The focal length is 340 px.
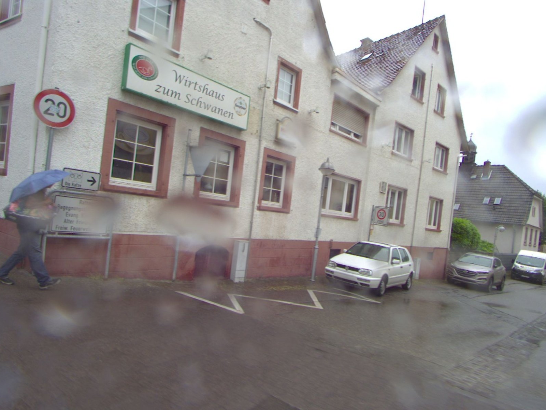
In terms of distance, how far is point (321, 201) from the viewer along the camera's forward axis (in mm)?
10991

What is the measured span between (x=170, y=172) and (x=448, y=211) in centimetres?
1600

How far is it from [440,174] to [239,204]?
12.7 m

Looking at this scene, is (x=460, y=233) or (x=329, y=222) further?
(x=460, y=233)

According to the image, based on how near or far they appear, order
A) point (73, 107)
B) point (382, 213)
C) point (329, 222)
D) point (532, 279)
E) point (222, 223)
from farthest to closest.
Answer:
point (532, 279), point (382, 213), point (329, 222), point (222, 223), point (73, 107)

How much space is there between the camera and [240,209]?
8524mm

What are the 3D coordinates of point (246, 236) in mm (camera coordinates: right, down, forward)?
(-702, 798, 8710)

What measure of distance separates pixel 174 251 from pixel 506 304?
12580 millimetres

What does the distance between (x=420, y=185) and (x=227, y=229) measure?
36.5 ft

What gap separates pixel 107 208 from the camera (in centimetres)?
606

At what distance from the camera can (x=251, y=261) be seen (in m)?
8.92

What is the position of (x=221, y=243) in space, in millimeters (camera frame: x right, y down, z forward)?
(-1249, 891, 8161)

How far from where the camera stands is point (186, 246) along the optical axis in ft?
24.4

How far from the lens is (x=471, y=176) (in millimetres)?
37631

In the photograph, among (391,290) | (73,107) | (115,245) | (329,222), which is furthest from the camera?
(329,222)

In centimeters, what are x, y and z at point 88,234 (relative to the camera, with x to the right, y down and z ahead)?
(-323, 50, 584)

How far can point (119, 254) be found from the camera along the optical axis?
20.8 ft

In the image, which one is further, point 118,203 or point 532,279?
point 532,279

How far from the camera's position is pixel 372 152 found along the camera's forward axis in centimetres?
1311

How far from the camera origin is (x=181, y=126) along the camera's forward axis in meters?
7.15

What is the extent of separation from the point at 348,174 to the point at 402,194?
14.1ft

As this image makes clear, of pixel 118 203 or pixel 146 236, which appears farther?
pixel 146 236

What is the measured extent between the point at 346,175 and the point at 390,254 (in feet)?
10.8
